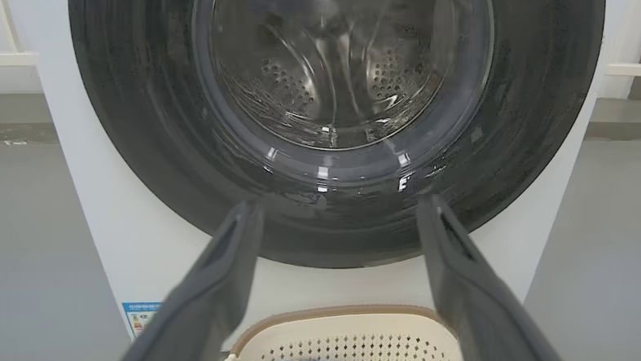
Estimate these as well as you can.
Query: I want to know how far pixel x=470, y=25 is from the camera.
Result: 0.368 metres
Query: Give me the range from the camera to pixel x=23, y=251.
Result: 0.786 metres
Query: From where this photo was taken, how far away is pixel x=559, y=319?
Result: 0.641 metres
